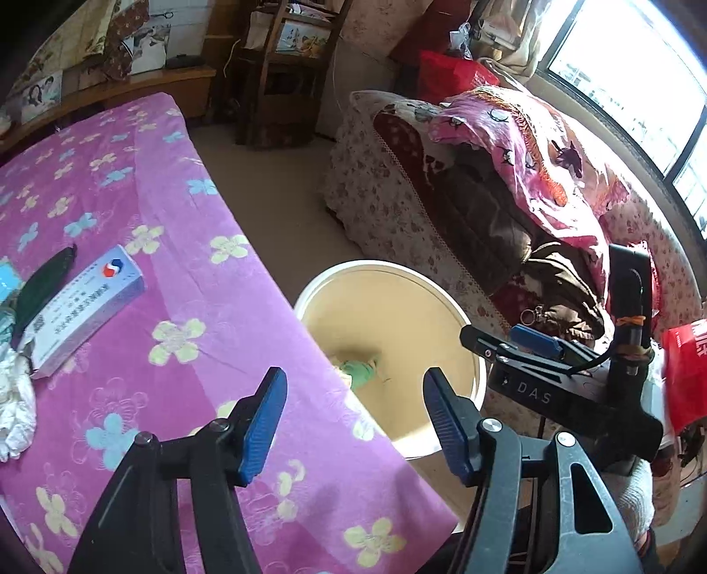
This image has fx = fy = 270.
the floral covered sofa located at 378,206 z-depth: 0.746 metres.
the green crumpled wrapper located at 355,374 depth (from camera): 0.481 metres.
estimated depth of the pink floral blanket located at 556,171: 0.494 metres.
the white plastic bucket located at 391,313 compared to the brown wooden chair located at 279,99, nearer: The white plastic bucket.
